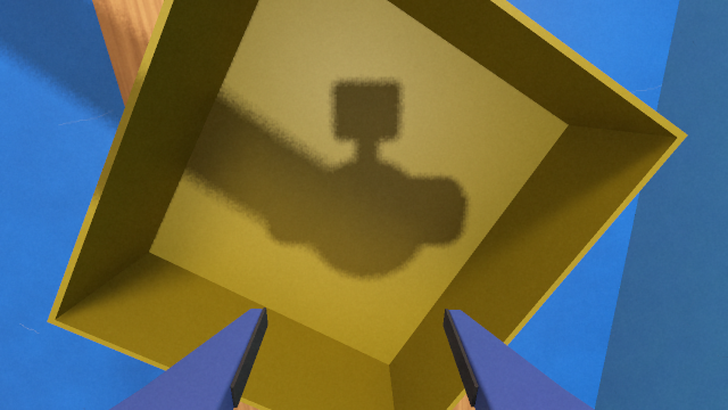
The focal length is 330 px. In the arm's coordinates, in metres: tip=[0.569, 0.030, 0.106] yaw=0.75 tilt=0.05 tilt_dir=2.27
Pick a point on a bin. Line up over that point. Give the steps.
Bin: pixel (350, 190)
Spot straight below the gripper: (357, 179)
Error right in the picture ~ -0.005 m
Error up in the picture ~ -0.008 m
Picture right, in the arm's axes = (cos(yaw), sin(yaw)) = (cos(0.75), sin(0.75)) = (0.732, 0.682)
Picture up, in the arm's axes = (-sin(yaw), cos(yaw)) = (-0.682, 0.732)
Move = error right * picture right + error up * picture up = -0.005 * (0.732, 0.682) + (-0.008) * (-0.682, 0.732) = (0.002, -0.009) m
Target = tip + move = (0.569, 0.030) + (0.002, -0.009) = (0.571, 0.021) m
Distance to move = sqrt(0.002**2 + (-0.009)**2) = 0.009 m
Lined up before the move (within 0.02 m)? 0.009 < 0.02, so yes
